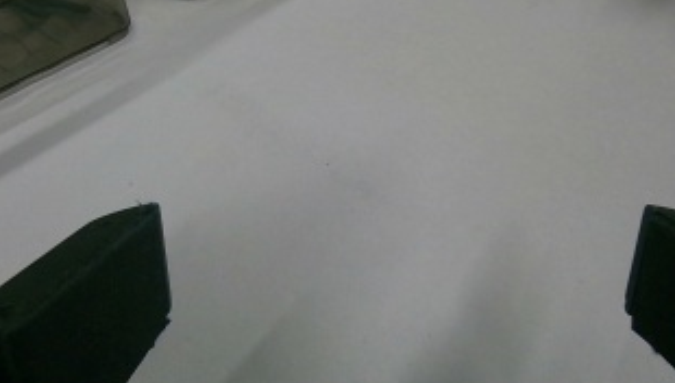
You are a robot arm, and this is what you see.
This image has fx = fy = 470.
Depth of point x=610, y=155 from the viewer?
Its depth is about 18.0 cm.
Find the depth of point x=295, y=186.
Its depth is about 15.8 cm.
Which one is deeper in the image, point x=225, y=357 or point x=547, y=66?
I'd go with point x=547, y=66.
How far off is point x=205, y=223 from whoever took this picture?
14.6 cm, roughly.
